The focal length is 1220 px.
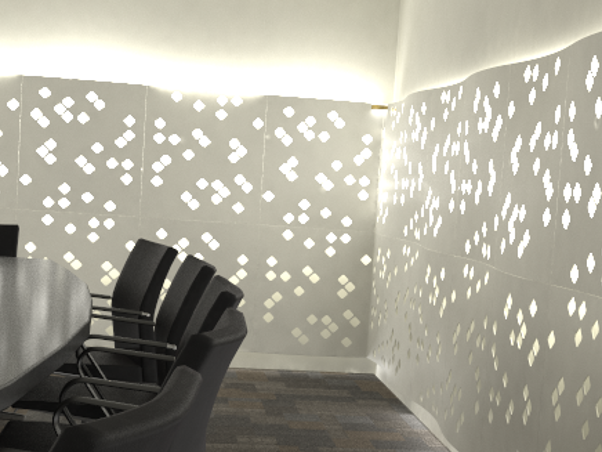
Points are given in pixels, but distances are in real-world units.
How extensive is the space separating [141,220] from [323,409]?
1.47 meters

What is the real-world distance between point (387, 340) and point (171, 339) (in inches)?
105

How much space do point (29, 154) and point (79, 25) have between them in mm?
697

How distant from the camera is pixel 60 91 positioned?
608 centimetres

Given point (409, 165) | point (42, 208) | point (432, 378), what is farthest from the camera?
point (42, 208)

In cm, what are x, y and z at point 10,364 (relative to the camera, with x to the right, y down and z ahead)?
(-48, 23, 206)

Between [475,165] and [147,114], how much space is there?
2150 millimetres

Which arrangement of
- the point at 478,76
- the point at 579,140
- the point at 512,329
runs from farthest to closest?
the point at 478,76 > the point at 512,329 > the point at 579,140

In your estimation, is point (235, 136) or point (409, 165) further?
point (235, 136)

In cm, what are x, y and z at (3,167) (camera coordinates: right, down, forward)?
(-148, -29, 623)

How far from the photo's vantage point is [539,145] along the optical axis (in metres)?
3.54

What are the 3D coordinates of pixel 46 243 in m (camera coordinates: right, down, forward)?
(-1.25, 0.09, 6.13)

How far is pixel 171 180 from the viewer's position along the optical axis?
6166 millimetres

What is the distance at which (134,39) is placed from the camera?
6268 millimetres

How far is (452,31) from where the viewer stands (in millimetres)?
5113

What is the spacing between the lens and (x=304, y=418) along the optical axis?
202 inches

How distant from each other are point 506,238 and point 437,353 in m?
1.04

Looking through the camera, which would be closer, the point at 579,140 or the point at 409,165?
the point at 579,140

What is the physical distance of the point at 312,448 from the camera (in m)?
4.55

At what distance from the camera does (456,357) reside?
4.35 m

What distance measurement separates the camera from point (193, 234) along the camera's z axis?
6180 mm

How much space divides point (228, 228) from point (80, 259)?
0.75 meters

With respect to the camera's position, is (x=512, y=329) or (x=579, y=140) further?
(x=512, y=329)
